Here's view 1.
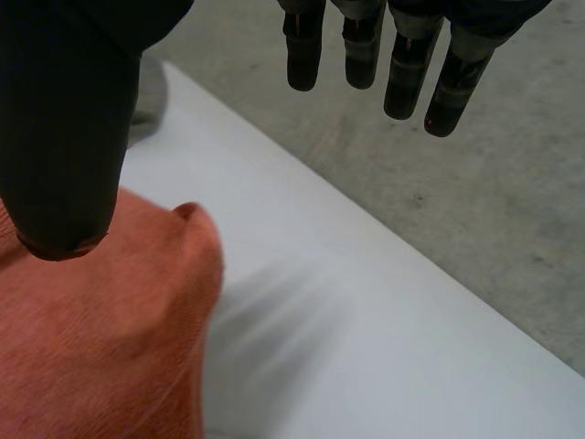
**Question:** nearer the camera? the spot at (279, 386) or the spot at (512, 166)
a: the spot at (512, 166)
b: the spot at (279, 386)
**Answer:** b

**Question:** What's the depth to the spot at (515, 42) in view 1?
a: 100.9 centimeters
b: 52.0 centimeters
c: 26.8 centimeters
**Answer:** b

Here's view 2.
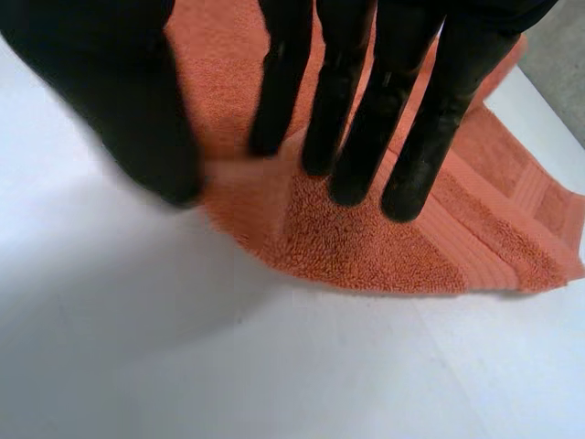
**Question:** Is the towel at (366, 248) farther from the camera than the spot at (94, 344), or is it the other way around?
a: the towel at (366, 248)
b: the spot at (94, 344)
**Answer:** a

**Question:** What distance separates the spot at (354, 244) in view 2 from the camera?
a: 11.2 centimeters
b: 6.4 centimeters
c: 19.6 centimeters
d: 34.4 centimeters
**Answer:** c

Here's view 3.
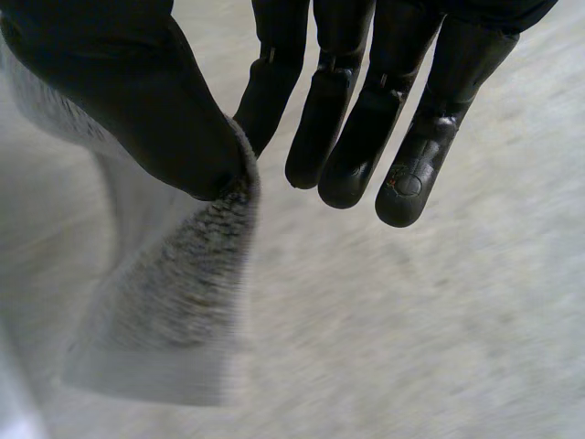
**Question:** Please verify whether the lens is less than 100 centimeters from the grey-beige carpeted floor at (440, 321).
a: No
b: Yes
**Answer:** b

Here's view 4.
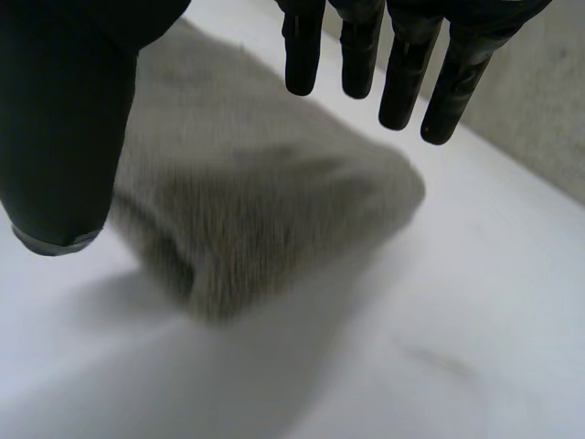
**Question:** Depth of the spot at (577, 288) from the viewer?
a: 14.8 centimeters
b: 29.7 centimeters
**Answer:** b

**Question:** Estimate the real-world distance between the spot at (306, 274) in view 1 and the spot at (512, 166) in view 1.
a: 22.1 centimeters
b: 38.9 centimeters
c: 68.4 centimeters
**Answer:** b

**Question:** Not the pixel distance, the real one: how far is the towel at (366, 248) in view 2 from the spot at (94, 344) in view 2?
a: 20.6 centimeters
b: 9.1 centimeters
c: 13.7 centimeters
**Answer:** c

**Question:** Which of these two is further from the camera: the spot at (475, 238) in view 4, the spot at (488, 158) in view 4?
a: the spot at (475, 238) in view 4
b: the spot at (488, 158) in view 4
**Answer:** b

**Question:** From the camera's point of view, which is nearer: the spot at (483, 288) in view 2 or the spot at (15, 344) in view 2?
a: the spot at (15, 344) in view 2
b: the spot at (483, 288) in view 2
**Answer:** a

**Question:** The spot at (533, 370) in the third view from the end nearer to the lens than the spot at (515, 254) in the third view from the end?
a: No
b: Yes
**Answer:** b

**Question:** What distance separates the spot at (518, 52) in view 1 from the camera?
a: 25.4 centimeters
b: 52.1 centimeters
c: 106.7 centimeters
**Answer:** b

